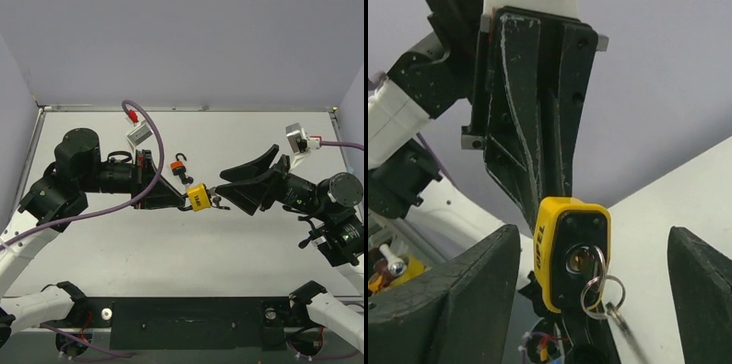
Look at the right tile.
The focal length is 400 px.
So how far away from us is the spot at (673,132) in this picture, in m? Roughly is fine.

The spot at (673,132) sits about 0.84 m away.

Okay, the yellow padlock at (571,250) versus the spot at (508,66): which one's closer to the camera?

That's the yellow padlock at (571,250).

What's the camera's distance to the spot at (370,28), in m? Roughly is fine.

Close to 0.67 m.

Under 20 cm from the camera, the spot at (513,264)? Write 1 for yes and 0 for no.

1

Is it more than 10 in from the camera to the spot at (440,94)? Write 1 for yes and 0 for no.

1

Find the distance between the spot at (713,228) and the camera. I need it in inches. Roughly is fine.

It's 26 in away.

